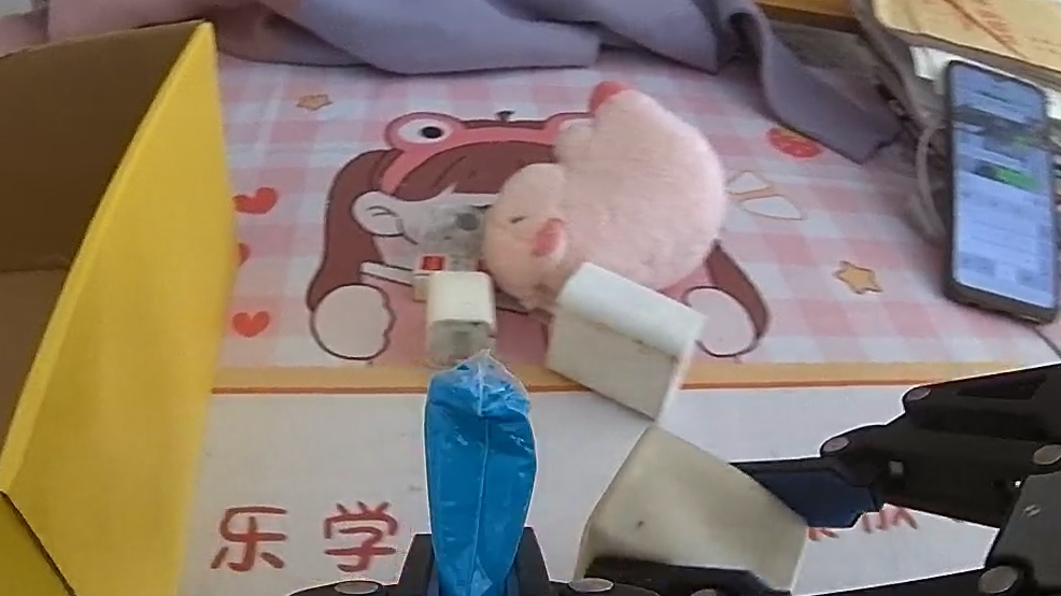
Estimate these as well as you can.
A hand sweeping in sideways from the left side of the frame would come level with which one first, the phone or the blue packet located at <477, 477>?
The blue packet

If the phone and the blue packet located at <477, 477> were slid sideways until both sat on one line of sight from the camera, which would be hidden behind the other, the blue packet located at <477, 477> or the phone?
The phone

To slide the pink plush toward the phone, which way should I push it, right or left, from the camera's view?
Right

